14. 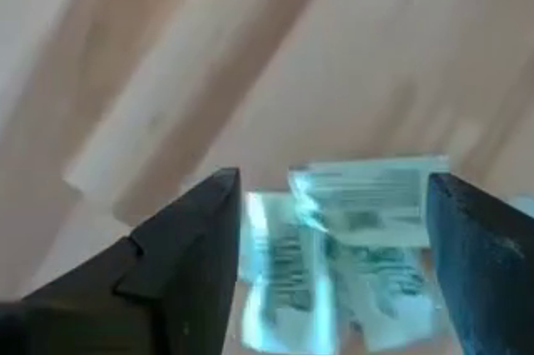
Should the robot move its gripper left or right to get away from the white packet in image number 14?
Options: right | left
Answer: left
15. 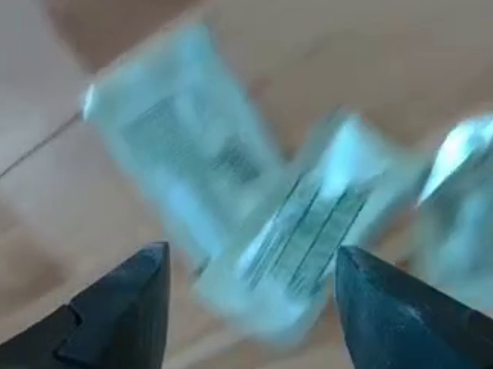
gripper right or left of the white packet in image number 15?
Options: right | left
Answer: right
